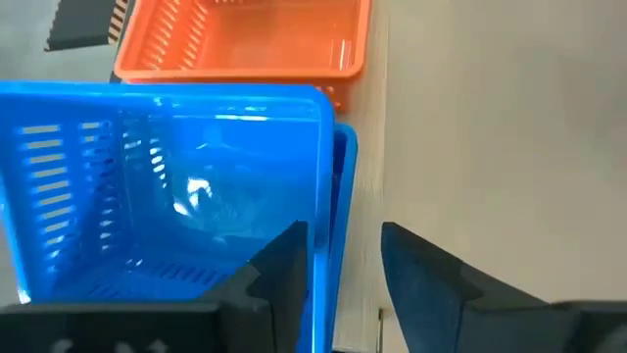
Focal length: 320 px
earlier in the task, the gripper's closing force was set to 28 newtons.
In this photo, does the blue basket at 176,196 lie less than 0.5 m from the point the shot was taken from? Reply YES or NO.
YES
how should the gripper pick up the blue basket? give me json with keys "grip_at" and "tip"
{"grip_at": "the rim", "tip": "close gently and lift slowly so it stays level"}
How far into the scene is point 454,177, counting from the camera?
0.338 m
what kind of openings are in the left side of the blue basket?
rows of narrow slots
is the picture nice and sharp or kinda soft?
it's a bit soft, with fine details looking slightly blurry.
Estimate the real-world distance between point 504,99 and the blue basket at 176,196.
0.345 m
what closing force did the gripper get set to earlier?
it was set to 28 newtons.
